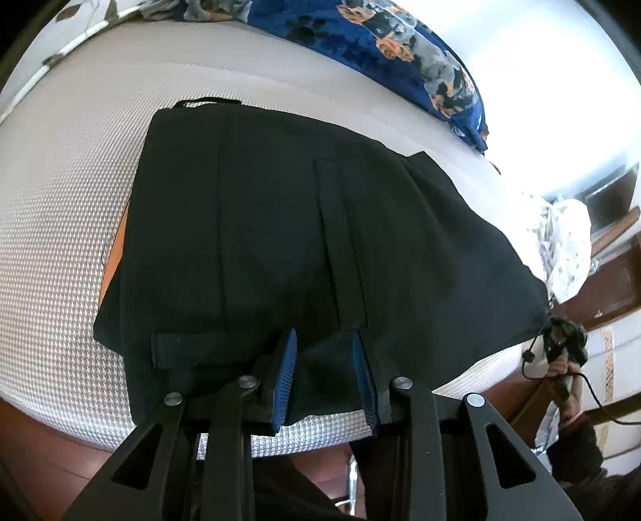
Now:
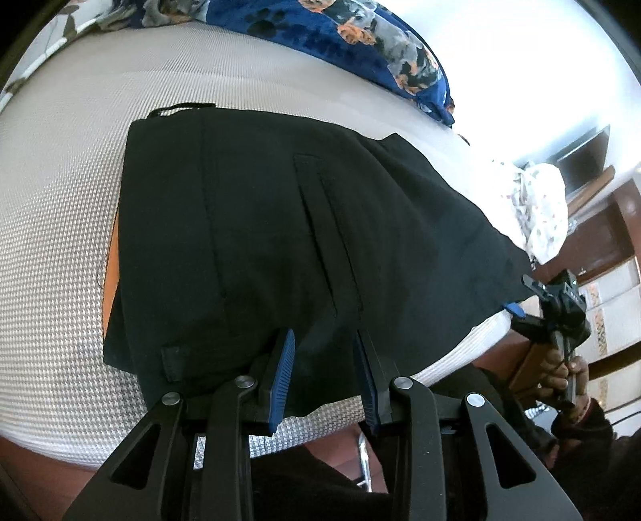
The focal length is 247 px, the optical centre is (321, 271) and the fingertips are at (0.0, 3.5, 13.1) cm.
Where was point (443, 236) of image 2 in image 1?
[461, 258]
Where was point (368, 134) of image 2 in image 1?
[396, 149]
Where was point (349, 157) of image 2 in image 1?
[374, 168]
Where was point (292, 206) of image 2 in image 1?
[306, 210]
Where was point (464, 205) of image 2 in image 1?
[486, 230]
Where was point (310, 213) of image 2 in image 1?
[324, 219]
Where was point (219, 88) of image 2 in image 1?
[250, 88]
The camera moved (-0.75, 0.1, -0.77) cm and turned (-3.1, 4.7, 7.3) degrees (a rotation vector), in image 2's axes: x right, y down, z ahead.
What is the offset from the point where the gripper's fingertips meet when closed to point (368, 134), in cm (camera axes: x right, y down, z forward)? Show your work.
In image 1: (396, 149)
Lens distortion: too large to triangulate
Estimated depth: about 26.8 cm
Right of the camera: about 5.8 cm
Down from the camera: about -16.9 cm
From the fingertips = (right, down, depth) - fingertips = (5.8, -16.9, 26.8) - (0.0, 3.5, 13.1) = (5.8, -20.4, 13.7) cm
Is that point where the fingertips would close? no
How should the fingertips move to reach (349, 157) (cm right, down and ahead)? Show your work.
In image 1: (374, 168)
Lens distortion: small
Without the rotation = (374, 168) rotated by (3.1, -4.7, -7.3) degrees = (340, 149)
Parallax in x = 340 - 349 = -9 px, too small to triangulate
Estimated depth: about 18.0 cm
Right of the camera: about 2.2 cm
Down from the camera: about -9.0 cm
From the fingertips = (right, down, depth) - fingertips = (2.2, -9.0, 18.0) - (0.0, 3.5, 13.1) = (2.2, -12.5, 4.9) cm
Is that point where the fingertips would close? no
